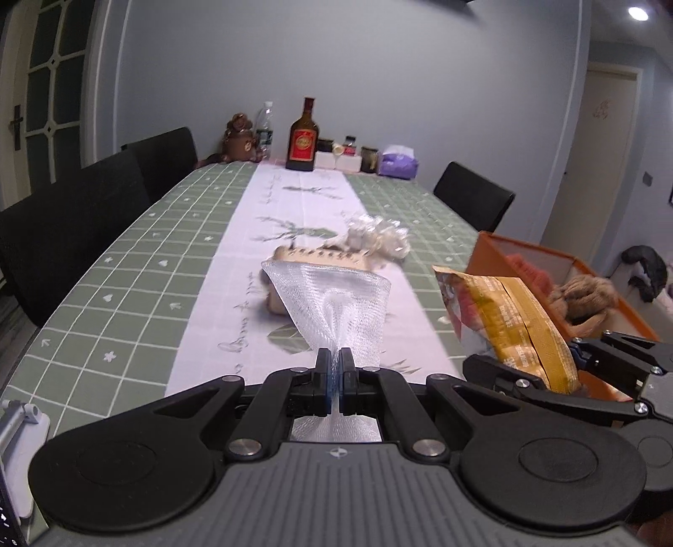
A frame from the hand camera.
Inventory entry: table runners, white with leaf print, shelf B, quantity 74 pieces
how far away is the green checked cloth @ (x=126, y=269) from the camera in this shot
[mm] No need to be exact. 380 mm
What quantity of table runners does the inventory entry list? 74 pieces
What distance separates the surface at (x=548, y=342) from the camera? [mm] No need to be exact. 151 mm
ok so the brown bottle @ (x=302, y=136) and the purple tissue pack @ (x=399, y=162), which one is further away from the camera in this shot the purple tissue pack
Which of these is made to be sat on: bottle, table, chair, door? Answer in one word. Chair
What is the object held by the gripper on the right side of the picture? A yellow and orange packet
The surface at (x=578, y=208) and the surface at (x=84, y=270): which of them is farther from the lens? the surface at (x=578, y=208)
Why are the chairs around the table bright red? The chairs around the table are black, not bright red.
